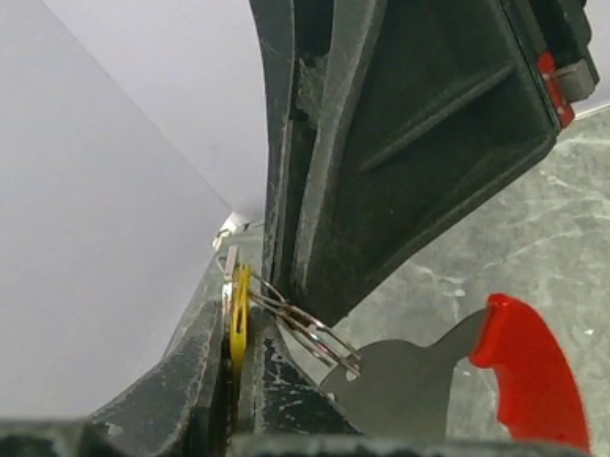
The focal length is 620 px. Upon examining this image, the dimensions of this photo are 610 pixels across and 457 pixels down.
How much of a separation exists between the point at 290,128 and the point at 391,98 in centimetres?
2.6

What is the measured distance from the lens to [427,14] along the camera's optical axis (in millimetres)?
151

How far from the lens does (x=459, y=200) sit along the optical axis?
0.15 metres

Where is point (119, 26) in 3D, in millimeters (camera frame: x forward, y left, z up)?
(751, 228, 248)

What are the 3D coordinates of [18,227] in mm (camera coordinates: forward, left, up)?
(662, 317, 1)

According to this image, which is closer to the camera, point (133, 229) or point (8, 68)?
point (8, 68)

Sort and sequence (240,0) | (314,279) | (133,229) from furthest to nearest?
(133,229) > (240,0) > (314,279)

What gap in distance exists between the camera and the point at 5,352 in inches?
24.45

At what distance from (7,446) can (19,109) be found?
74.4 centimetres

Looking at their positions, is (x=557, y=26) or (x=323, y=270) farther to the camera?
(x=557, y=26)

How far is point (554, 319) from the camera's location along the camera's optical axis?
476mm

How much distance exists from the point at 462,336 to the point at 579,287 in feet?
1.20

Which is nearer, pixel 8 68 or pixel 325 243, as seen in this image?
pixel 325 243

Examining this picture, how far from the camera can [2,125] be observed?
672mm

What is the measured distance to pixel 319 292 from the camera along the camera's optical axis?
136 millimetres

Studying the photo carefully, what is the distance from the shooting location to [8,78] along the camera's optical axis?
69.0cm

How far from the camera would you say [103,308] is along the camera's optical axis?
733 mm

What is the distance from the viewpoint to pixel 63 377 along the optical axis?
26.45 inches

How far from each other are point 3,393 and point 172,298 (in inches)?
10.36

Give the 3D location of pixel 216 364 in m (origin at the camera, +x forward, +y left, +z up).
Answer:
(0.103, 0.015, -0.023)

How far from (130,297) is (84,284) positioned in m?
0.07

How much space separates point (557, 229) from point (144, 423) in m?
0.52

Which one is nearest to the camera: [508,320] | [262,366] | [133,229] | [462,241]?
[262,366]
